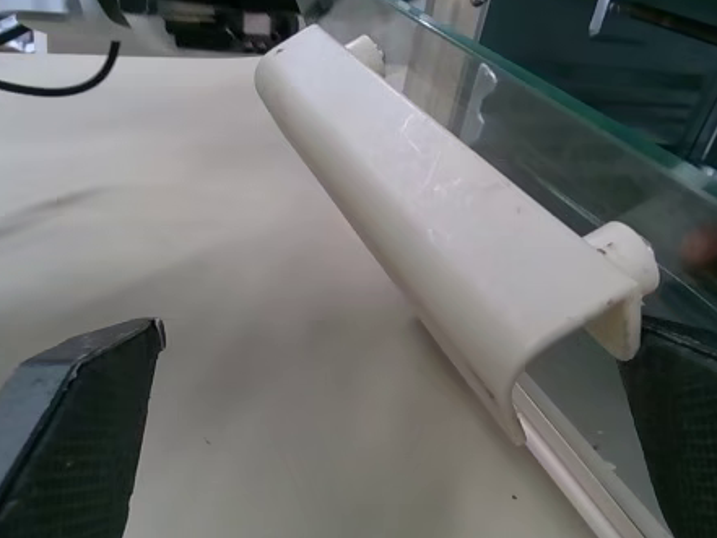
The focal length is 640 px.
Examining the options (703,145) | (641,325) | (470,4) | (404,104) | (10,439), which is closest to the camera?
(10,439)

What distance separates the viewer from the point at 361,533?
21.7 cm

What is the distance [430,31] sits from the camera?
143mm

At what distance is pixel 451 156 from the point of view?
114 millimetres

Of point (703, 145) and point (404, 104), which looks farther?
point (703, 145)

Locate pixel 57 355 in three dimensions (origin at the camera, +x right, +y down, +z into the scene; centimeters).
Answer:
(-3.7, 1.1, 7.9)

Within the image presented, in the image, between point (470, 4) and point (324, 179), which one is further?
point (470, 4)

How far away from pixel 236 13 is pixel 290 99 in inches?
5.49

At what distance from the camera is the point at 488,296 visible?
9.0 centimetres

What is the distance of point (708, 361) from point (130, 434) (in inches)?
2.89

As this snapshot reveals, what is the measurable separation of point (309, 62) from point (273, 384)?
15.8cm

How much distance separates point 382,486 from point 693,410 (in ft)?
0.573

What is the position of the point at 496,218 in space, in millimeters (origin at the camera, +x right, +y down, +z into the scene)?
(21, -8, 100)

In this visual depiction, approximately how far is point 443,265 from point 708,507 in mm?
47

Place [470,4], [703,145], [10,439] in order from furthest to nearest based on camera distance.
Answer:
[703,145] → [470,4] → [10,439]

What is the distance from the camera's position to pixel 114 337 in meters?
0.086

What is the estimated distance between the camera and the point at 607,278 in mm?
86

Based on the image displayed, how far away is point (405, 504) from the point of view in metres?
0.230

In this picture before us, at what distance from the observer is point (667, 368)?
0.082 metres

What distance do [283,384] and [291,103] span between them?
0.510 ft

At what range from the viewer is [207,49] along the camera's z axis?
0.908ft

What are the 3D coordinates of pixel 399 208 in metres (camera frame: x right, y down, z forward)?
(0.007, -0.010, 0.111)

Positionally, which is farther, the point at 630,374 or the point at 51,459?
the point at 630,374
